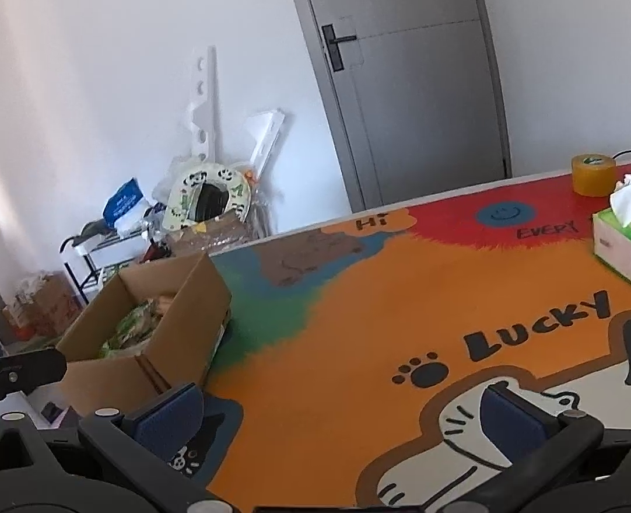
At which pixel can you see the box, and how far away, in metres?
[187, 306], 0.474 metres

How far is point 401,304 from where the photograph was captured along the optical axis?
51.4 centimetres

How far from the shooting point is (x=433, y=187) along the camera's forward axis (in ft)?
7.310

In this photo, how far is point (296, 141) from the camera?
2131 millimetres

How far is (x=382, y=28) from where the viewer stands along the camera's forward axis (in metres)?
1.864

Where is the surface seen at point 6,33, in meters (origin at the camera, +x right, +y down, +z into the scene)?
(-1.806, -1.319, 1.817)

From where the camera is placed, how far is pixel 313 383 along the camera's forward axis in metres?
0.435

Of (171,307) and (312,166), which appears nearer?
(171,307)

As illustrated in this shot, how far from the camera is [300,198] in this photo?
227.2 cm

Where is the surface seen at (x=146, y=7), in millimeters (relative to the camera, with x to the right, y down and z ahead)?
(-856, -1250, 1812)

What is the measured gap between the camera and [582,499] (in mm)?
50

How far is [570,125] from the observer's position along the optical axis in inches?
52.84

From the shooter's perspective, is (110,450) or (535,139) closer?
(110,450)

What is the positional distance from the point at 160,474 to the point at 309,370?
1.317 feet

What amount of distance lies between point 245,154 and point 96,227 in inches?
37.43

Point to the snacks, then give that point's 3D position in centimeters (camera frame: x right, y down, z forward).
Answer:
(135, 327), at (-22.5, 8.5, 50.6)

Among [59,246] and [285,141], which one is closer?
[285,141]

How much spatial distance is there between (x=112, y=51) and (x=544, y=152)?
2.126 metres

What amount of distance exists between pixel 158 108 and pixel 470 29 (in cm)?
160.0
